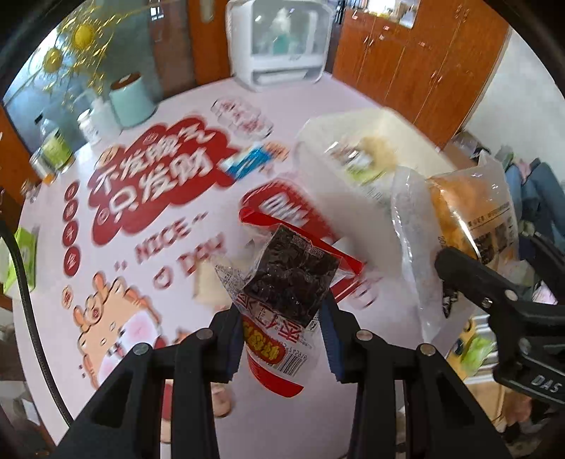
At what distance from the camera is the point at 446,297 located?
0.273 feet

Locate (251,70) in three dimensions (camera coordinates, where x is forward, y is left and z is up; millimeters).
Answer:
(416, 72, 421)

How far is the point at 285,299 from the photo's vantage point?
9.1 centimetres

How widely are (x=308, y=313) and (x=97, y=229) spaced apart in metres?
0.387

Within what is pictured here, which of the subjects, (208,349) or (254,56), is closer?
(208,349)

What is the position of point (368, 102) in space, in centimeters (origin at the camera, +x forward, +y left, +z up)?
(51.3, -25.9, 40.6)

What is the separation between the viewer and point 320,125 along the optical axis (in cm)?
30.9

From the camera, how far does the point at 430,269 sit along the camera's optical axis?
0.089 metres

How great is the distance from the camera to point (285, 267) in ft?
0.307

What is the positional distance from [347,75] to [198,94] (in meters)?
1.859

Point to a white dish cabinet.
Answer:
(279, 42)

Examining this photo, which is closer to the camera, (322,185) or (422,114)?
(322,185)

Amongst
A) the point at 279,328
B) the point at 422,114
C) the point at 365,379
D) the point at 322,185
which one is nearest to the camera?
the point at 365,379

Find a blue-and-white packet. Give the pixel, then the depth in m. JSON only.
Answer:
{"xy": [247, 162], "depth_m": 0.335}

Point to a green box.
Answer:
(29,255)

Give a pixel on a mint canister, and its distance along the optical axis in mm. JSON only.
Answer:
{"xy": [130, 102], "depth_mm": 349}

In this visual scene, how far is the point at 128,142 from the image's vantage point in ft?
1.255

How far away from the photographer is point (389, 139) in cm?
38.6

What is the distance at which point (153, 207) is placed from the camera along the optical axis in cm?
30.6

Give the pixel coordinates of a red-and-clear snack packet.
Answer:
(286, 292)

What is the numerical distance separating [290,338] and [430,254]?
0.078 metres

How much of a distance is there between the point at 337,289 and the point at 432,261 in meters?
0.189

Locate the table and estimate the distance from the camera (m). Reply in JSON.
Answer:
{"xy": [169, 254], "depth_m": 0.274}
